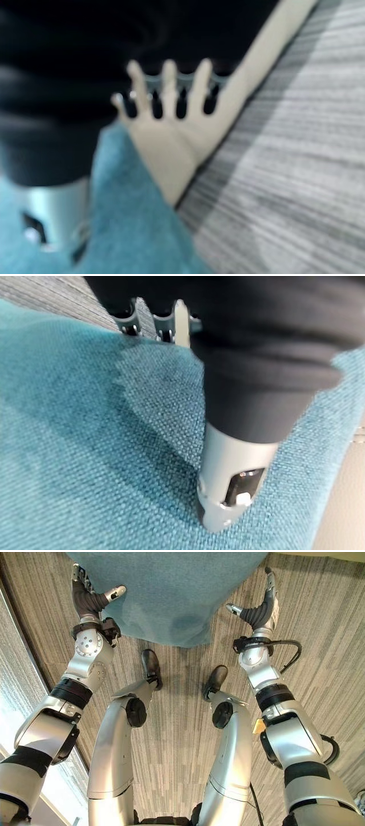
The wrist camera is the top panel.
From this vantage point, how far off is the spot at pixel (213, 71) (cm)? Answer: Close to 9.9 cm.
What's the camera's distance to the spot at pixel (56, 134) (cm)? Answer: The spot at pixel (56, 134) sits about 6.2 cm away.
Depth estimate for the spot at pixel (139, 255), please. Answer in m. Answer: Roughly 0.160 m from the viewpoint.
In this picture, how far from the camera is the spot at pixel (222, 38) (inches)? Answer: Estimated at 2.8 in.
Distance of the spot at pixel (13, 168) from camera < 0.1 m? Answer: Yes
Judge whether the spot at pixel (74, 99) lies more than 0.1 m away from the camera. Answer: No
